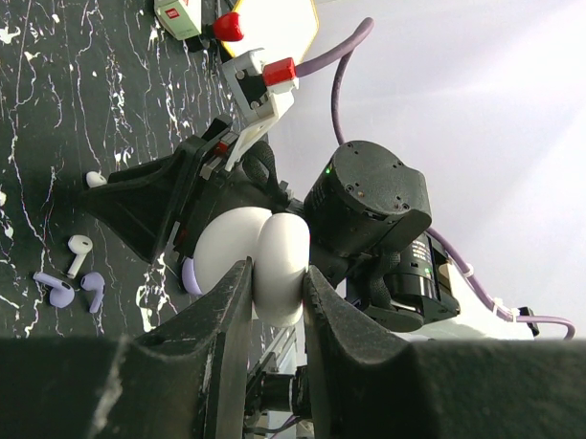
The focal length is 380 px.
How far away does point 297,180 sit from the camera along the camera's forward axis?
89.5 cm

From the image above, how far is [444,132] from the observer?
0.820 metres

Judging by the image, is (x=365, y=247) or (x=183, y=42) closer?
(x=365, y=247)

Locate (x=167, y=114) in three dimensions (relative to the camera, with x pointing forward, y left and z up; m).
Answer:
(0.438, 0.149, 0.124)

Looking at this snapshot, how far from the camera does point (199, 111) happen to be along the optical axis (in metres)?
0.524

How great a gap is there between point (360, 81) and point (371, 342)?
86.4cm

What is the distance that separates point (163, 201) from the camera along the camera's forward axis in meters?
0.257

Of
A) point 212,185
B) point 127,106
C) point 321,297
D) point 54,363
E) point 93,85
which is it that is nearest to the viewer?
point 54,363

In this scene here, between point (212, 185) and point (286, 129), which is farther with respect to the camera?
point (286, 129)

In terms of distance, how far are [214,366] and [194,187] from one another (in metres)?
0.190

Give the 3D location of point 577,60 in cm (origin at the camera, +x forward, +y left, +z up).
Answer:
(75.5, -56.3, 31.5)

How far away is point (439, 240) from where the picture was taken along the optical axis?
332 mm

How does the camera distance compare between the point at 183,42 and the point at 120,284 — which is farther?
the point at 183,42

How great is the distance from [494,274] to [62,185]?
825 mm

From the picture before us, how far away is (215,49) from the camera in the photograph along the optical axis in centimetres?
59.8

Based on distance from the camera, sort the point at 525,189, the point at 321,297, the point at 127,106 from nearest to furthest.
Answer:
the point at 321,297 → the point at 127,106 → the point at 525,189

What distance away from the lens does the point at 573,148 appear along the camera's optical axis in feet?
2.510

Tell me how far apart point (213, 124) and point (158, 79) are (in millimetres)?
188

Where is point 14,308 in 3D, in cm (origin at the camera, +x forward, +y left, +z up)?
(23.3, 17.9, -5.7)

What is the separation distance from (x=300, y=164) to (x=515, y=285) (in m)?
0.538

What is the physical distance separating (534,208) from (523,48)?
12.93 inches

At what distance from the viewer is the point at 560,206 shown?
77.7 centimetres

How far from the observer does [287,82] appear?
0.226 meters
